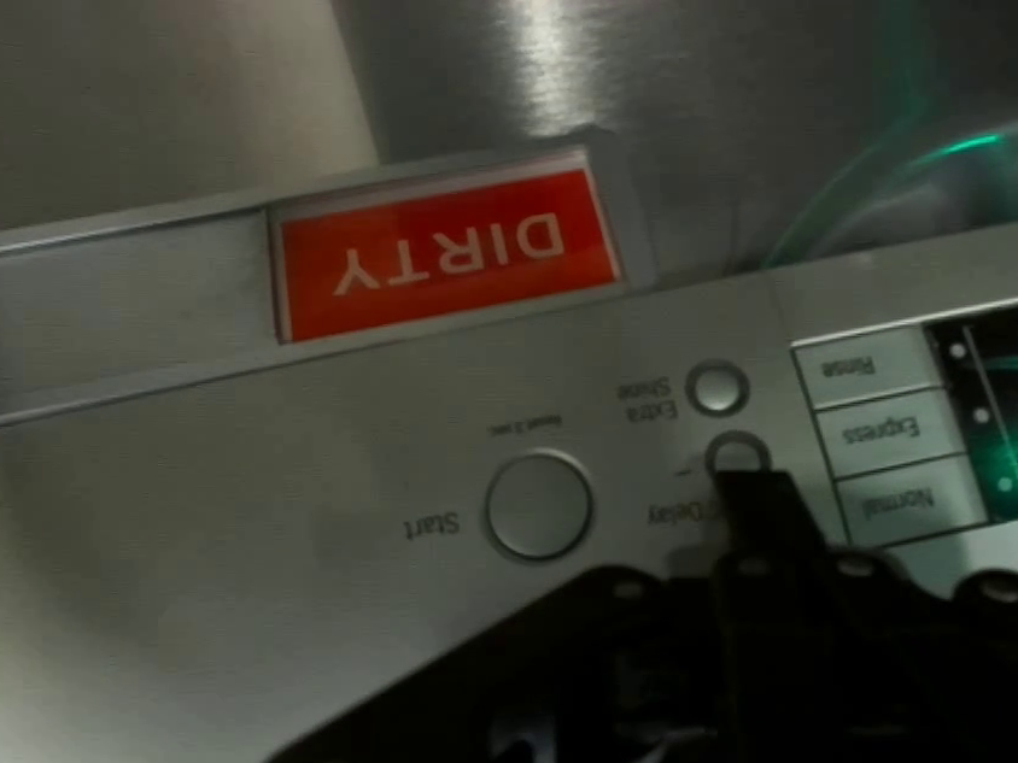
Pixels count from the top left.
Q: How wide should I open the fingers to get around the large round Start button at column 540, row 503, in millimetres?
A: I'd estimate 22 millimetres.
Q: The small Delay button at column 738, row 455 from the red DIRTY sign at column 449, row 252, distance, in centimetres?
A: I'd say 8.3 centimetres.
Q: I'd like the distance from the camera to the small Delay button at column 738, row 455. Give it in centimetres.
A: That's 18.0 centimetres.
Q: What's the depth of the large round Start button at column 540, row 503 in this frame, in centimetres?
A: About 17.7 centimetres.
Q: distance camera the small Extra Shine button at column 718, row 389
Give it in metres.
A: I'd say 0.185 metres.
